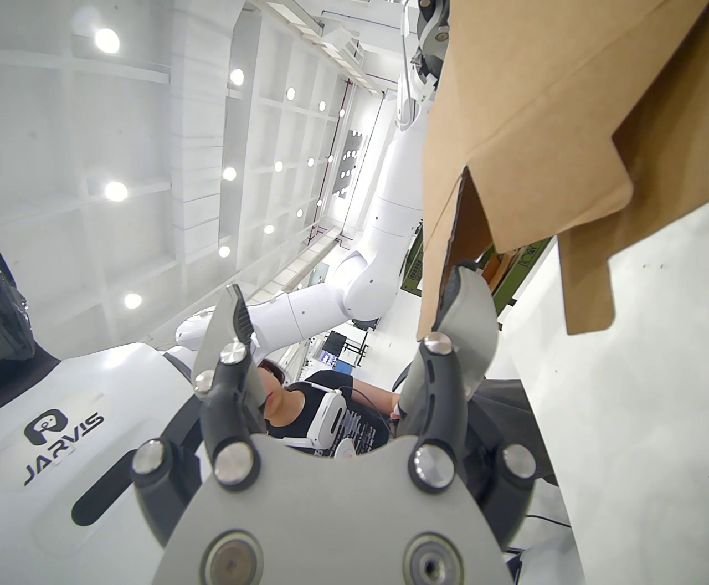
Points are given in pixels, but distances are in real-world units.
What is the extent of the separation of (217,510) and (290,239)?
6.262 m

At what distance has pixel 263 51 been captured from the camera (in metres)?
3.711

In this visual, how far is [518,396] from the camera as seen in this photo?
511 millimetres

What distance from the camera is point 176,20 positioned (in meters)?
2.860

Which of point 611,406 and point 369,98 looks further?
point 369,98

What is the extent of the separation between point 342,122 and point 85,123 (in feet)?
14.646

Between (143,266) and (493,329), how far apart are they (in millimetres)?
4765

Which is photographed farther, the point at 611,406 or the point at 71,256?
the point at 71,256

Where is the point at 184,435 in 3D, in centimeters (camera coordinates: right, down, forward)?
(-4.6, 4.4, 7.0)

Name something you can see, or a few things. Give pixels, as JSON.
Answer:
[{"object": "carton", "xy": [526, 111]}]

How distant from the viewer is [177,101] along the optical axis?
3265mm

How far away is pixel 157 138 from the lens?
333.1 centimetres

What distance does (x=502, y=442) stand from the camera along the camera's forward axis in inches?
2.88

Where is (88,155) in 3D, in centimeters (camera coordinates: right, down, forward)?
(-296.3, -137.8, 274.9)

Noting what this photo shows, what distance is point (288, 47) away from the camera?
13.103ft

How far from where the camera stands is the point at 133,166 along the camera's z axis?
3.220 m

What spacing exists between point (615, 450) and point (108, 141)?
444.4 cm
